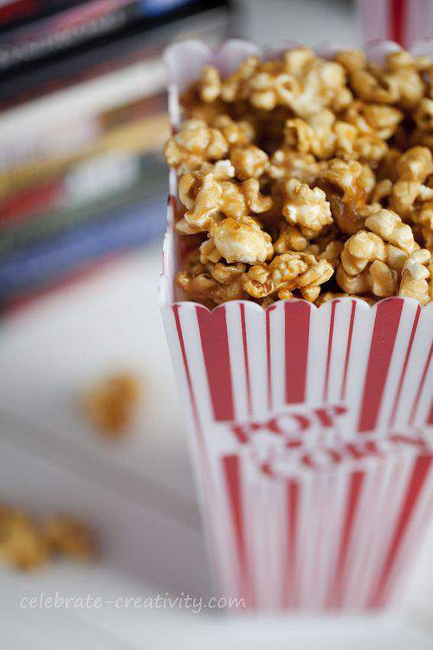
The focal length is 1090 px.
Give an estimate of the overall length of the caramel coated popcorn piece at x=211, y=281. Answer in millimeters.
Best guess, 25 mm.

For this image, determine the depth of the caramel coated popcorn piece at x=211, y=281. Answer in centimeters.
41.0 cm, roughly.

